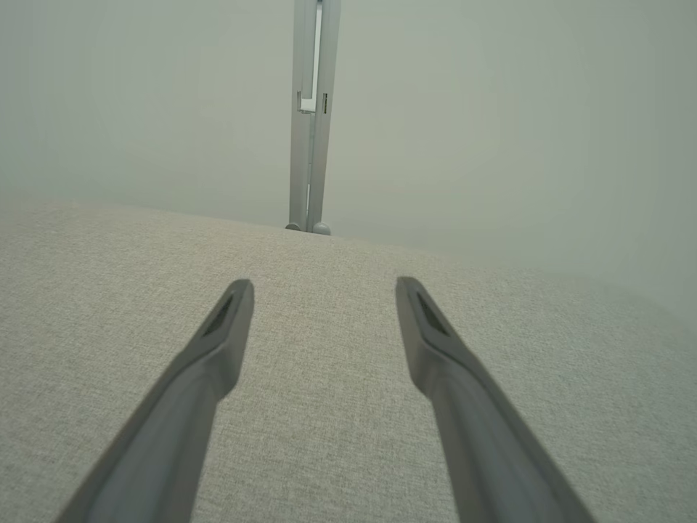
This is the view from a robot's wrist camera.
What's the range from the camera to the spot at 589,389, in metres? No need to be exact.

0.28 metres.

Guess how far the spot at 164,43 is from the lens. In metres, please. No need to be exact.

0.63 metres.

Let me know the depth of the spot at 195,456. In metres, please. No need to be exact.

0.07 metres.

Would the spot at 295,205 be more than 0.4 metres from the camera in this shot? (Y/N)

Y.

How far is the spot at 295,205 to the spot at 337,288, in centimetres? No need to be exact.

46 centimetres.

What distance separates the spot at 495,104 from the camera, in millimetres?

639 millimetres.

